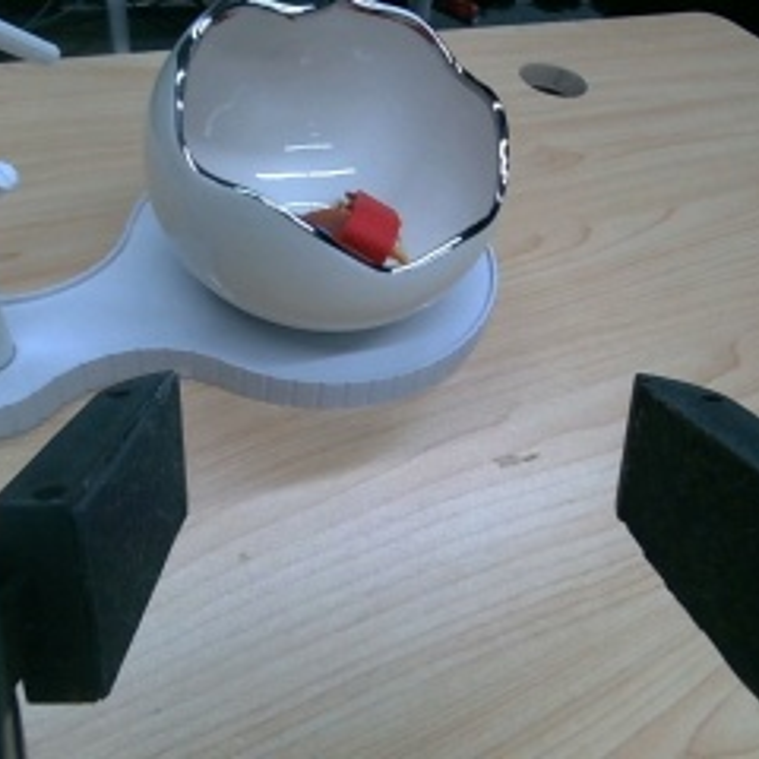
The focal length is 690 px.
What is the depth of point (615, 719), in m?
0.208
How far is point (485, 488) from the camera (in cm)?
25.6
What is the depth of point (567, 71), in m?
0.501
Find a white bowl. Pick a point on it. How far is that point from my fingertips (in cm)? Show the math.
Where the fingertips would meet: pixel (397, 425), depth: about 11.4 cm
White bowl: pixel (317, 99), depth: about 29.2 cm
Ahead = object depth - fingertip depth = 29.2 - 11.4 = 17.8 cm
Right of the fingertips: about -1.9 cm
Down from the fingertips: about -12.7 cm
Total distance = sqrt(ahead^2 + right^2 + down^2) = sqrt(17.8^2 + (-1.9)^2 + (-12.7)^2) = 21.9 cm
